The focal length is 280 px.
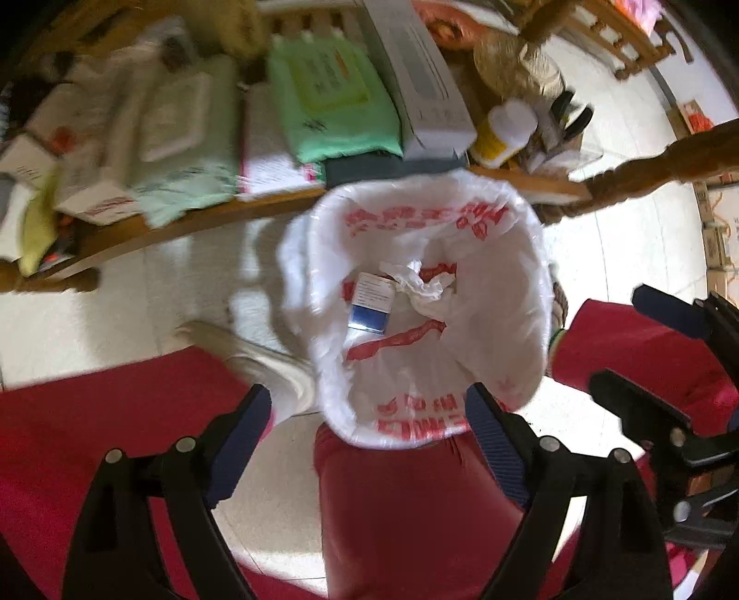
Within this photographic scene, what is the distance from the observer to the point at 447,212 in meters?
0.275

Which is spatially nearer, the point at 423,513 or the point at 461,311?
the point at 423,513

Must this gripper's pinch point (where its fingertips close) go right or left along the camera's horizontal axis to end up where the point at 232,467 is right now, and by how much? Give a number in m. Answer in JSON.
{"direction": "left", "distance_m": 0.043}

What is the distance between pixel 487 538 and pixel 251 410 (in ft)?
0.774

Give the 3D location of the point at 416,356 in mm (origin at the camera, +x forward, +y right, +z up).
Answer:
(375, 66, -62)

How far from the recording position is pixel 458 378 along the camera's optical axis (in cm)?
30.8

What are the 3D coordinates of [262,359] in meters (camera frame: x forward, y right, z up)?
(0.408, -0.160, -0.075)

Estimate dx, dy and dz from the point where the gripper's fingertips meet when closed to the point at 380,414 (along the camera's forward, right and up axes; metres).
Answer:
(0.131, 0.013, -0.066)

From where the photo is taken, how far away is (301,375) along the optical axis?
43.2 centimetres

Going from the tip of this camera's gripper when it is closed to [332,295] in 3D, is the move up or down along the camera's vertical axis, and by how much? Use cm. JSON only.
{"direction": "up", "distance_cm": 4.8}

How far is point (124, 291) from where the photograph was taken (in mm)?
394

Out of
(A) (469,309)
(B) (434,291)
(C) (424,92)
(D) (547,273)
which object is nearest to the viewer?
(C) (424,92)

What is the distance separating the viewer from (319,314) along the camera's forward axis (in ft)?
0.730

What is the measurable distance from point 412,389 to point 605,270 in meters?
0.619

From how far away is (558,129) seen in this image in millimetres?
221

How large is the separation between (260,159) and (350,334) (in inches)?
10.38

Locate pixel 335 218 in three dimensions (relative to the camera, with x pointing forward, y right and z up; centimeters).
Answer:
(23.9, -2.8, 8.0)

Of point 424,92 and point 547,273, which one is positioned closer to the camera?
point 424,92

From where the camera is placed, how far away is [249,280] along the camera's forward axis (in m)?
0.427

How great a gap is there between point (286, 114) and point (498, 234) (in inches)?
9.66

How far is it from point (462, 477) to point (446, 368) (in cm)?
13.7

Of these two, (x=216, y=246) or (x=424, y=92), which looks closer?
(x=424, y=92)

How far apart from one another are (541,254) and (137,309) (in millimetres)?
622

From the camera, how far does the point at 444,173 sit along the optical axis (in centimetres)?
25.8

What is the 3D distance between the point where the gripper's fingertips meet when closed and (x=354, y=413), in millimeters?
135

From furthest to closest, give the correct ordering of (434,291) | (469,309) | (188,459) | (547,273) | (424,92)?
(434,291)
(469,309)
(547,273)
(424,92)
(188,459)

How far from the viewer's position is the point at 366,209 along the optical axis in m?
0.251
